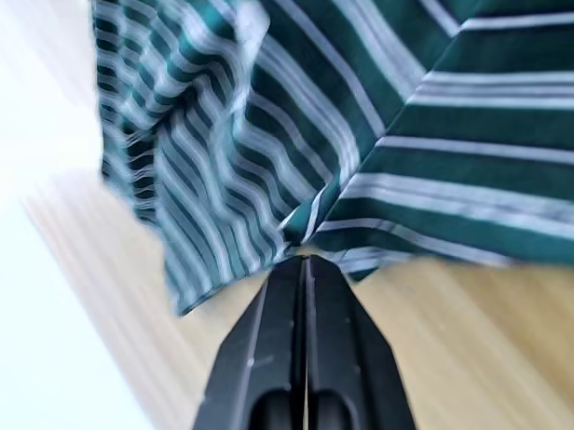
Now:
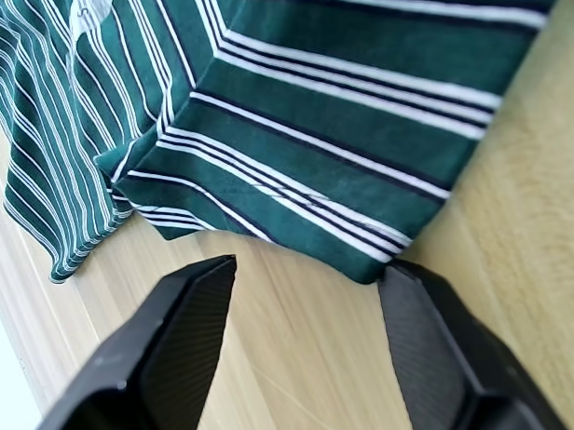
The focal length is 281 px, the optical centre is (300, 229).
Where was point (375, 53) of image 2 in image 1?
moved
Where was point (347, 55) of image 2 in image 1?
moved
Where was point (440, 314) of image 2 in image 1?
on the gripper
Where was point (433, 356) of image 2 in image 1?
on the gripper
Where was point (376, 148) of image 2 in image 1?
moved
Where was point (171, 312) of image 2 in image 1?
on the gripper
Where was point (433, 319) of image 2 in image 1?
on the gripper
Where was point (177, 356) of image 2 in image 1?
on the gripper
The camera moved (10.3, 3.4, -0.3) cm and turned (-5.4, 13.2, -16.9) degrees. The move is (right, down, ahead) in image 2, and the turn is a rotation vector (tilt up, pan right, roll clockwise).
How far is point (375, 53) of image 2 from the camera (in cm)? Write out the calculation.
Same point in image 1: it moved, so can't triangulate
Depth by eye ≈ 7.4 cm
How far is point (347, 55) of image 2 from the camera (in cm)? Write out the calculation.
Same point in image 1: it moved, so can't triangulate
Depth by eye ≈ 7.7 cm
